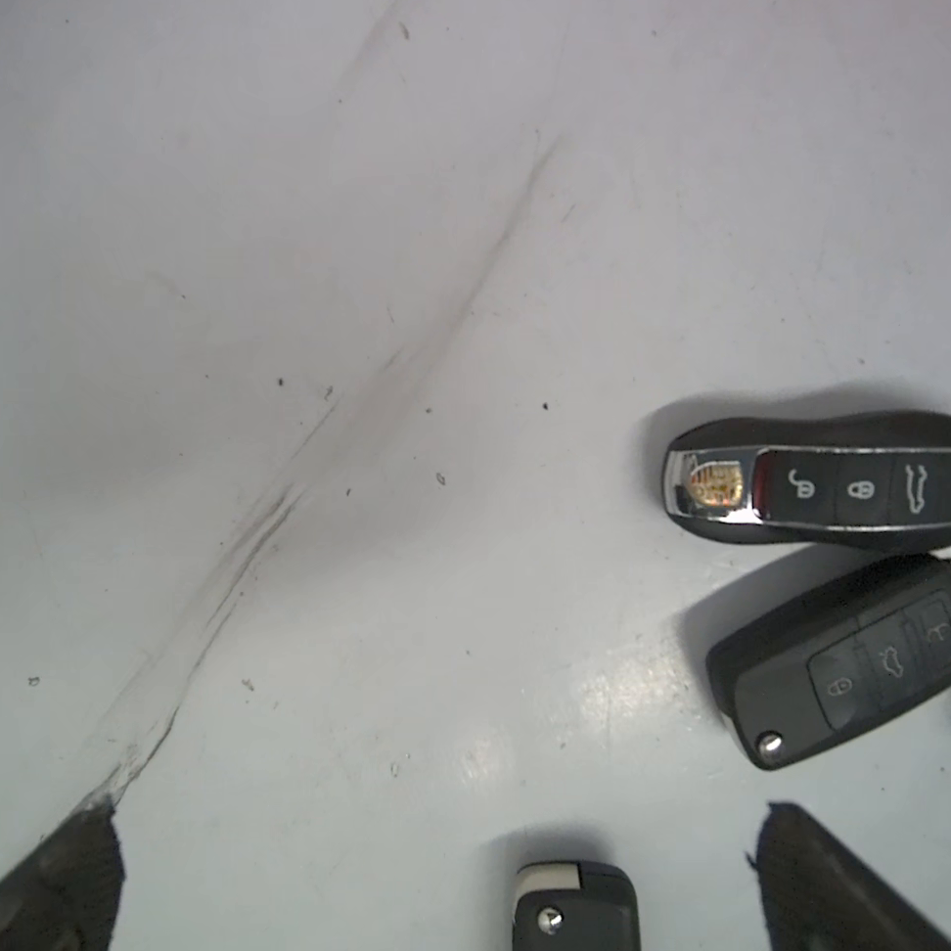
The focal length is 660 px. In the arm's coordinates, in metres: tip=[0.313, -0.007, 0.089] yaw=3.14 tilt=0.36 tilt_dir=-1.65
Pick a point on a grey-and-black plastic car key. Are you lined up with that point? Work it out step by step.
Grey-and-black plastic car key: pixel (573, 901)
Spot straight below the gripper: (412, 629)
Error right in the picture ≈ 0.040 m
Error up in the picture ≈ -0.063 m
Picture right, in the arm's axes = (cos(yaw), sin(yaw)) = (cos(3.14), sin(3.14)) = (-1.000, 0.002)
Picture up, in the arm's axes = (-sin(yaw), cos(yaw)) = (-0.002, -1.000)
Move = error right * picture right + error up * picture up = 0.040 * (-1.000, 0.002) + (-0.063) * (-0.002, -1.000) = (-0.040, 0.063) m
Target = tip + move = (0.313, -0.007) + (-0.040, 0.063) = (0.273, 0.056) m
Distance to move = sqrt((-0.040)^2 + 0.063^2) = 0.075 m
Lined up (within 0.02 m)? 0.075 >= 0.02, so no
